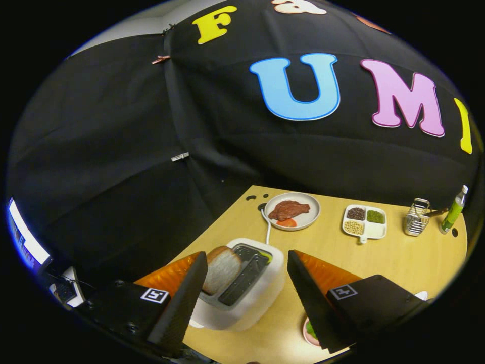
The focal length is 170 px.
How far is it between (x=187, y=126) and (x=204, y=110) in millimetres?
134

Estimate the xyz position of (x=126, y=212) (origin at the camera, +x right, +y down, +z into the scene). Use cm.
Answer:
(-52.0, 15.1, 59.7)

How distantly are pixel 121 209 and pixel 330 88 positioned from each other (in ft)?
3.261

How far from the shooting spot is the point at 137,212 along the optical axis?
64.2 cm

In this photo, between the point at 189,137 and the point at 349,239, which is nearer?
the point at 349,239

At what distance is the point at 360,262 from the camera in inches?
12.39

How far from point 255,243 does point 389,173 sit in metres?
0.612

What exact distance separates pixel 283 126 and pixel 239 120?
20.8 centimetres

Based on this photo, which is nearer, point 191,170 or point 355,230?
point 355,230

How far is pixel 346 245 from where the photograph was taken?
39.2 centimetres

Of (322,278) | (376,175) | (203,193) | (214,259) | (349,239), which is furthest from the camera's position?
(203,193)

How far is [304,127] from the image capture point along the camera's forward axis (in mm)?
582

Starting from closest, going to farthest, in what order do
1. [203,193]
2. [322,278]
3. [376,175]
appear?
[322,278], [376,175], [203,193]

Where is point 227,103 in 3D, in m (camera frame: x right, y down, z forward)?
(-0.071, -0.410, 0.680)

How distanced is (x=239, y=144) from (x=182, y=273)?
2.445ft

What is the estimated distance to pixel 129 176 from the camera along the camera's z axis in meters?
0.612

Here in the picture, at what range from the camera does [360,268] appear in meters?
0.299

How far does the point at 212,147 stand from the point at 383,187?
86.6cm

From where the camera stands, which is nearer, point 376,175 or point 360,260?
point 360,260

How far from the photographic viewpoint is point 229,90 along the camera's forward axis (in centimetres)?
63.1

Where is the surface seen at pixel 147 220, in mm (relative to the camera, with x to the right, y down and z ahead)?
(-457, 202, 679)

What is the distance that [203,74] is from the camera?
63.0 cm

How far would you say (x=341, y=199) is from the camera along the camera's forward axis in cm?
60.0
